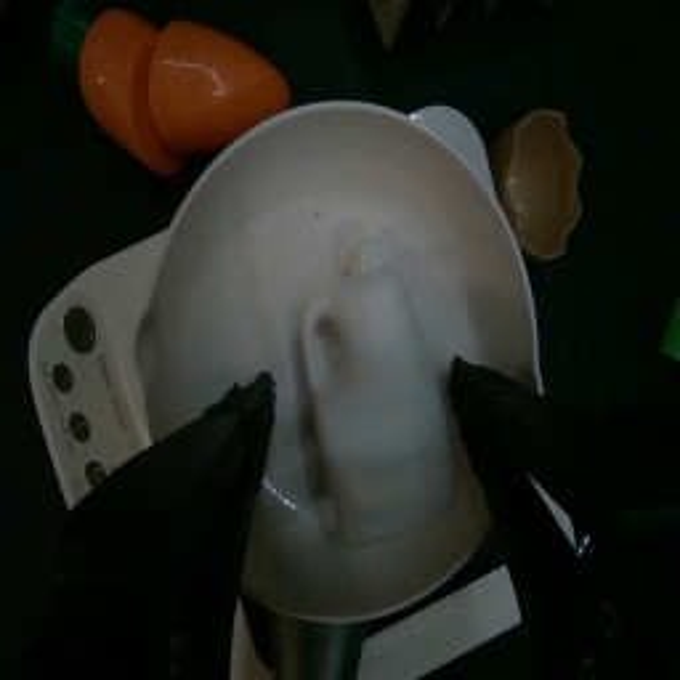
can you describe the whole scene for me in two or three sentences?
a white jug-shaped bottle with a handle lies in a pale round pan or bowl, with the two dark jaws of a gripper on either side of it. a white device with round dark buttons sticks out from under it, and an orange toy carrot in two pieces and a small tan shell-like cup with a jagged rim sit nearby. the picture is quite dark and the background is nearly black.
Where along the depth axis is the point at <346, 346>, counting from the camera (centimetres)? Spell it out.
Thirteen centimetres
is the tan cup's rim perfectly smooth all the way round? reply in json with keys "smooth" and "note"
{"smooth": false, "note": "the tan cup's rim is jagged, like a cracked eggshell"}
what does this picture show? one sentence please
a dim view of a gripper reaching around a white bottle that's lying in a pale round pan or bowl, with a few toy-like items around it.
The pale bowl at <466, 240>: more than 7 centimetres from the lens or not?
Yes
